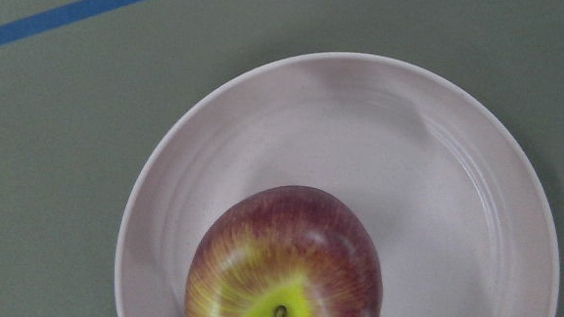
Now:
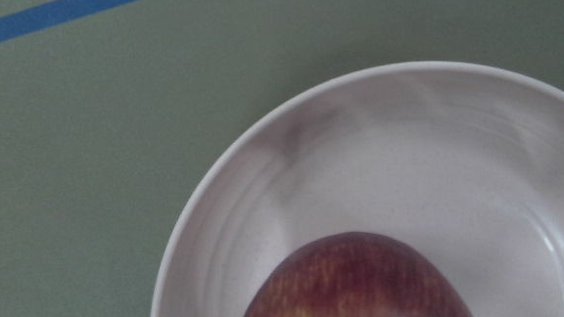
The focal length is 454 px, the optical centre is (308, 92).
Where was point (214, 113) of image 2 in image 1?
[170, 101]
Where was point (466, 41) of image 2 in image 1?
[369, 39]
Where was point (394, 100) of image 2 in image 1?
[309, 84]
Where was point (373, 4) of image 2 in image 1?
[295, 11]
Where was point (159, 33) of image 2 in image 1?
[122, 39]
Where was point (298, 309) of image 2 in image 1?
[228, 231]
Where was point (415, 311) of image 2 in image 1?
[309, 224]
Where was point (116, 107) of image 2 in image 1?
[87, 99]
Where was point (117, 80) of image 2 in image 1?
[88, 78]
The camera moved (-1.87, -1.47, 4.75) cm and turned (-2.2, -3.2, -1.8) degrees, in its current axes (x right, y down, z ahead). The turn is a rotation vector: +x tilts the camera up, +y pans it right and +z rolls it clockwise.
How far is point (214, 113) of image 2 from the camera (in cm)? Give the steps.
Match in image 1: (170, 101)
Lens distortion: small
Without the rotation = (170, 101) rotated by (2.2, 3.2, 1.8) degrees = (197, 80)
Parallax in y = 80 - 113 = -33 px
Pixels from centre = 80 - 92 = -12 px
Depth = (focal length * move down - pixels from centre * move ahead) / parallax = (454 * (-1.47) - (-12) * 4.75) / (-33) = (-667.38 - (-57)) / (-33) = -610.38 / (-33) = 18.5 cm
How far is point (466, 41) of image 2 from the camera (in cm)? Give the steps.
Match in image 1: (369, 39)
Lens distortion: small
Without the rotation = (369, 39) rotated by (2.2, 3.2, 1.8) degrees = (397, 23)
Parallax in x = 397 - 466 = -69 px
Pixels from centre = 397 - 308 = 89 px
Depth = (focal length * move right - pixels from centre * move ahead) / parallax = (454 * (-1.87) - 89 * 4.75) / (-69) = (-848.98 - 422.75) / (-69) = -1271.73 / (-69) = 18.4 cm
